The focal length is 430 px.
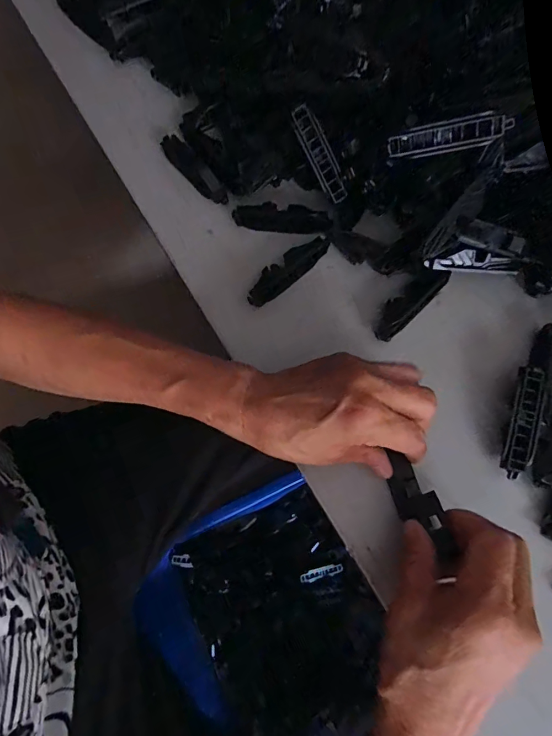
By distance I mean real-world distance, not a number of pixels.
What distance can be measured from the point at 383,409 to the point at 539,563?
0.537 feet

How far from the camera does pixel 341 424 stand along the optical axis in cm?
24.6

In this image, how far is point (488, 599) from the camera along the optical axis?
0.205 metres

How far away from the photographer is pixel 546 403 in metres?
0.305

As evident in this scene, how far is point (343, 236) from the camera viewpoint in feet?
1.153

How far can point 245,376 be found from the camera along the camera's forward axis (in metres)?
0.284

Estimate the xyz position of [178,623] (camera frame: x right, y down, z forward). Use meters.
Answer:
(-0.156, 0.409, 0.681)

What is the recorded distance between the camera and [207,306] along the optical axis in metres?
0.337

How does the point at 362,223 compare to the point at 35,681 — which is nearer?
the point at 35,681

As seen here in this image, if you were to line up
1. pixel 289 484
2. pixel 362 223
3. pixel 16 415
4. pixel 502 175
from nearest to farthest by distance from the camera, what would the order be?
pixel 502 175 < pixel 362 223 < pixel 16 415 < pixel 289 484

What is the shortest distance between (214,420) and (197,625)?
0.568 m

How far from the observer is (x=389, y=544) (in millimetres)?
288

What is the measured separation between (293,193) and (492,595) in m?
0.306

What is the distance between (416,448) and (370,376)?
0.054 metres

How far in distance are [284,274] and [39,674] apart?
0.984ft

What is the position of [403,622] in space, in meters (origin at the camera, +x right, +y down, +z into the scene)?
(0.067, 0.135, 0.225)

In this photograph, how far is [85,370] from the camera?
28.5 cm

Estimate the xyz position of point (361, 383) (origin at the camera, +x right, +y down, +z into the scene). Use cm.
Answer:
(5.0, 0.9, 25.0)

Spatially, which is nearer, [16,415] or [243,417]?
[243,417]

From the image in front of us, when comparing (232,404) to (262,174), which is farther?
(262,174)

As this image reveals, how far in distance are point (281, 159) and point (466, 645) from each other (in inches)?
13.46

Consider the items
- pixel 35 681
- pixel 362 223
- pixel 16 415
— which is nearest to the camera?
pixel 35 681

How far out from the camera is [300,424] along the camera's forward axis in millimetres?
256
